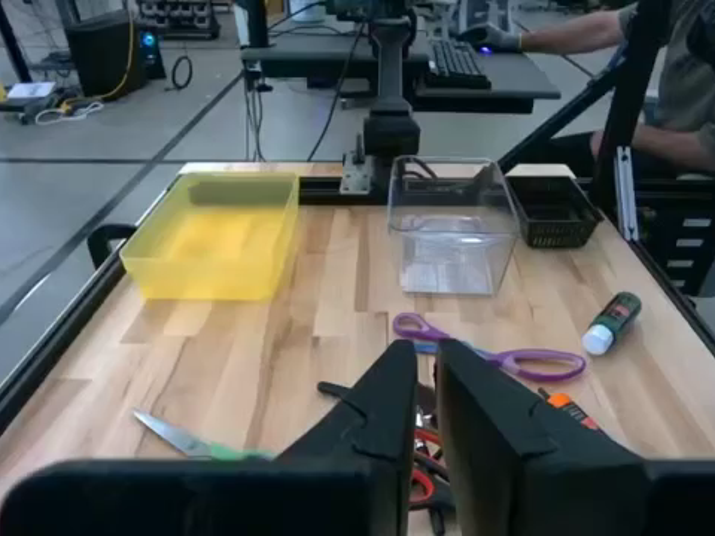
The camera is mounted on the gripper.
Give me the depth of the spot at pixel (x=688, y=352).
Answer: 51.4cm
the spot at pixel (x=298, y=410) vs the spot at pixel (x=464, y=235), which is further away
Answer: the spot at pixel (x=464, y=235)
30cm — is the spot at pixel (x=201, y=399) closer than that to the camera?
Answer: no
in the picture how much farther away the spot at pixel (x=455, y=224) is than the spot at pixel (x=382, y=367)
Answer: 67.3cm
